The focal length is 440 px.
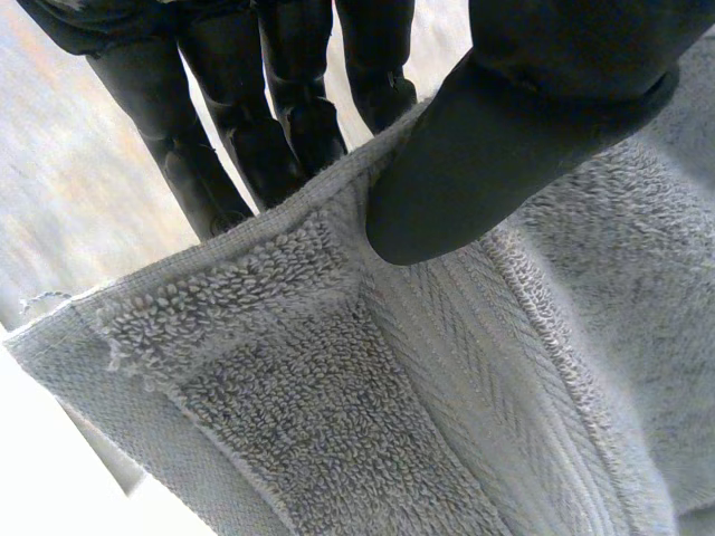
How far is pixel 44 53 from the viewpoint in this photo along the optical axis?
572 millimetres

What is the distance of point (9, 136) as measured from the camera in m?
0.57

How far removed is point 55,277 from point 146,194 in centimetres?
17.0

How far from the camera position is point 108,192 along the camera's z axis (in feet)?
2.00

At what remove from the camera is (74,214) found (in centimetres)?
60.0

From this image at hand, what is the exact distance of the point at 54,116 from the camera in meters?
0.58

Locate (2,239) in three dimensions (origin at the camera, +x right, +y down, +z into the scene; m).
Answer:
(-0.479, -0.043, 0.585)

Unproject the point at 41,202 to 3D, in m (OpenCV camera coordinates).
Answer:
(-0.430, -0.094, 0.591)

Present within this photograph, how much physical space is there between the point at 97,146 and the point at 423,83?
0.49 metres

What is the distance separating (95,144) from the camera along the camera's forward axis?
23.55 inches

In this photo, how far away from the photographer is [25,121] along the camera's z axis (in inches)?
22.67

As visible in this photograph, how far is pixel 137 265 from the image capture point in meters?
0.63

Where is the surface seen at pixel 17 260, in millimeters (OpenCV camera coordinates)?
(-464, -15, 591)

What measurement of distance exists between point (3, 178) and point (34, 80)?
5.30 inches

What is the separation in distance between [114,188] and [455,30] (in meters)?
0.58

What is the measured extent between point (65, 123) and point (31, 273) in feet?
0.69

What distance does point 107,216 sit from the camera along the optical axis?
61.1cm
